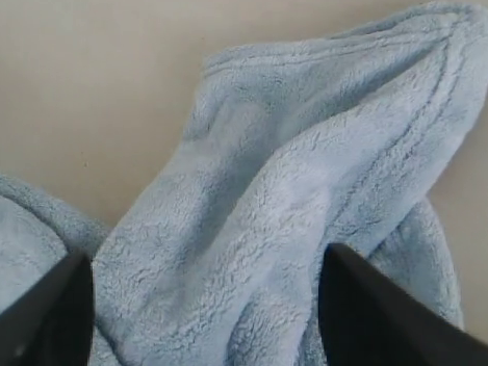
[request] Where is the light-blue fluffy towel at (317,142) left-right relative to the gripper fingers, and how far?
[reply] right: 5.8 centimeters
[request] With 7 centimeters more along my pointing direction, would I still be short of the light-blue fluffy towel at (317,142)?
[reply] yes
